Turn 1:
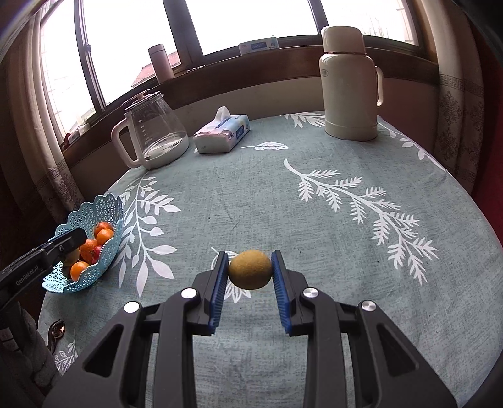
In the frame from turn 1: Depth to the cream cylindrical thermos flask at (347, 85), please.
276 millimetres
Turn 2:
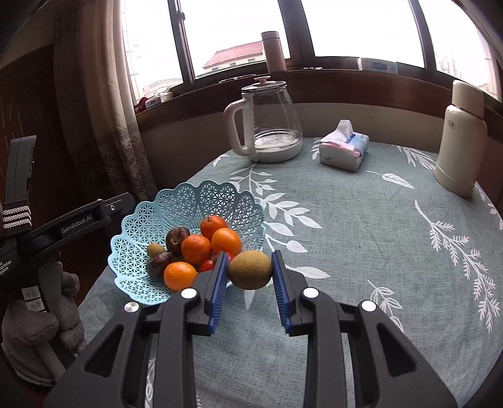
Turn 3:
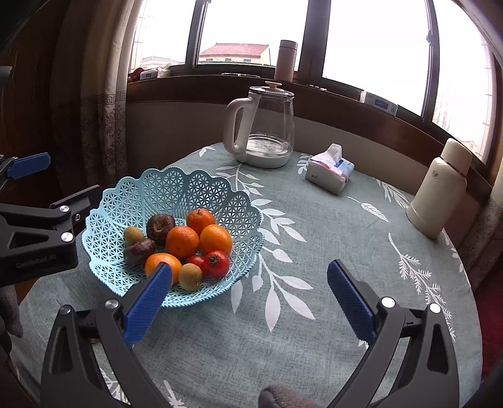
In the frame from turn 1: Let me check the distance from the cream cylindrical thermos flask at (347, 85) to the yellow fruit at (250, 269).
364 millimetres
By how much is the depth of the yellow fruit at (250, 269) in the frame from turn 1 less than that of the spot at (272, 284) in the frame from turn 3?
107 millimetres
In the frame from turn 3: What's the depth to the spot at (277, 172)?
456 millimetres
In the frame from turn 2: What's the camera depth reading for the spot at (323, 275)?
203 millimetres
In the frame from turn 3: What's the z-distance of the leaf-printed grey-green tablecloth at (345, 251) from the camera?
269 millimetres
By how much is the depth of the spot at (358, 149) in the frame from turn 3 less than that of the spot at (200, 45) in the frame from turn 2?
94 millimetres
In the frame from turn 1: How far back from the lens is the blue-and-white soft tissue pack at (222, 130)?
396 millimetres
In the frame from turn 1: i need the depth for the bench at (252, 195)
274 millimetres
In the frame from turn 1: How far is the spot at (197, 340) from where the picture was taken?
134 millimetres
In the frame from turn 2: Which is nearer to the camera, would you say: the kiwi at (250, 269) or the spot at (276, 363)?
the kiwi at (250, 269)
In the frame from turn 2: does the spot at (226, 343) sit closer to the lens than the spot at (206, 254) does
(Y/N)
Y
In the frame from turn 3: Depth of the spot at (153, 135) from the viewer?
795 millimetres
